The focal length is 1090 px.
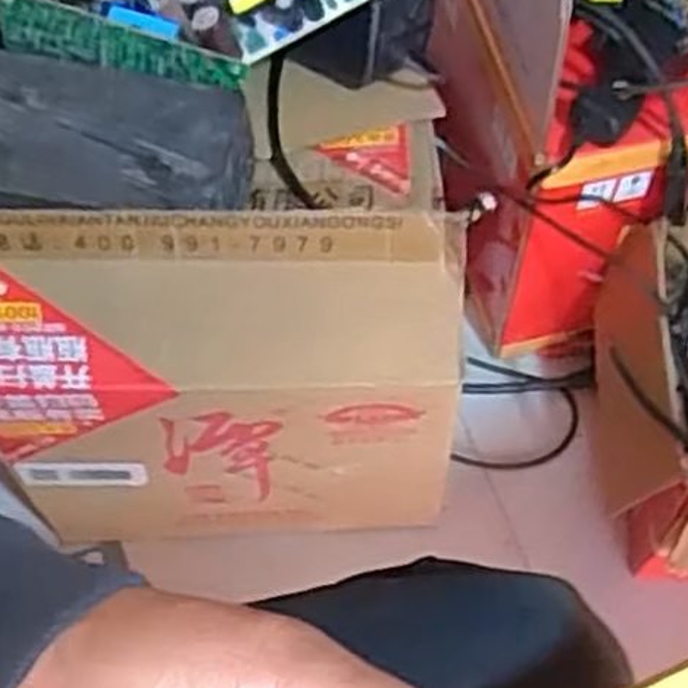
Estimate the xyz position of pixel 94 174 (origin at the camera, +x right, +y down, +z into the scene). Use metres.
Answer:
(-0.142, -0.096, 0.642)

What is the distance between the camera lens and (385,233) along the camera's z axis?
615 millimetres

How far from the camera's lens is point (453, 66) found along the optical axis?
946 mm

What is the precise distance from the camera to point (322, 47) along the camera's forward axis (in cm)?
75.4

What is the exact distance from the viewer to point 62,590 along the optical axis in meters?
0.250

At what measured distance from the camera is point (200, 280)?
635 millimetres

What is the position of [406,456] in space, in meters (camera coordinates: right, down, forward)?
(0.045, 0.080, 0.768)

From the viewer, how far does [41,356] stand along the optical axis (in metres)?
0.662

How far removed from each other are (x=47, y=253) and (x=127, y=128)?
90 mm

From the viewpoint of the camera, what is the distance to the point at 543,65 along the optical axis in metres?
0.758

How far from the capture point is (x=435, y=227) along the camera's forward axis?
61.1cm

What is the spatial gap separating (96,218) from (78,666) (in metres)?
0.424

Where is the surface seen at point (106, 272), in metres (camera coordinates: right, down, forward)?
(-0.135, -0.040, 0.636)

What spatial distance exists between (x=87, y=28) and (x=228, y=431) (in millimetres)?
261

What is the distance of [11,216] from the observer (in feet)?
2.037
